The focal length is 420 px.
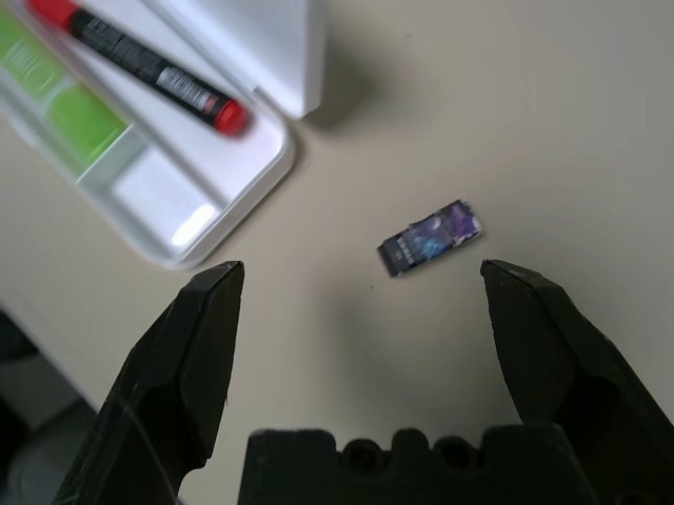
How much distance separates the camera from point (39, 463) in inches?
11.91

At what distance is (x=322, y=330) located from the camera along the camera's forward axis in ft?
0.62

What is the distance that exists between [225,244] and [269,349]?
0.05 m

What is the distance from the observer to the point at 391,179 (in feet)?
0.63

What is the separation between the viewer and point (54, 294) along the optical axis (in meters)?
0.20

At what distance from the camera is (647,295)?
0.18 meters

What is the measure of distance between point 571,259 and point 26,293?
0.832 feet

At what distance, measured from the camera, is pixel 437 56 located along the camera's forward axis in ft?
0.65

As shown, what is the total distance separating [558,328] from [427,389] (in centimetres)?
10.6

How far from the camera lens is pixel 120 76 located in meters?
0.20

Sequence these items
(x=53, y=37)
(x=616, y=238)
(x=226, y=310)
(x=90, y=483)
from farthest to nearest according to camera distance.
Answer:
(x=53, y=37)
(x=616, y=238)
(x=226, y=310)
(x=90, y=483)

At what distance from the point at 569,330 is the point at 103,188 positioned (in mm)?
200

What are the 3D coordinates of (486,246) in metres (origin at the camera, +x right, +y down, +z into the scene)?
(0.070, -0.003, 0.188)

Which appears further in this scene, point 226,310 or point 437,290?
point 437,290

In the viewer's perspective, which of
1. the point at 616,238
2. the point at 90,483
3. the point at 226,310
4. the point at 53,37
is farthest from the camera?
the point at 53,37

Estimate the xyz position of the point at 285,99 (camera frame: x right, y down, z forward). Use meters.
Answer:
(-0.019, -0.066, 0.178)

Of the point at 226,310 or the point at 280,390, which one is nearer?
the point at 226,310

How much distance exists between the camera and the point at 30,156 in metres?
0.20

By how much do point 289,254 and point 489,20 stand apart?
14.7cm

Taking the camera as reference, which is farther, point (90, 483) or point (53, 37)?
point (53, 37)

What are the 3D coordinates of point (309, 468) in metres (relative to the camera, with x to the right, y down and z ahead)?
(-0.003, 0.030, 0.057)

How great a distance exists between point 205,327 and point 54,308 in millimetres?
147

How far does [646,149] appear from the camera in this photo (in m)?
0.18
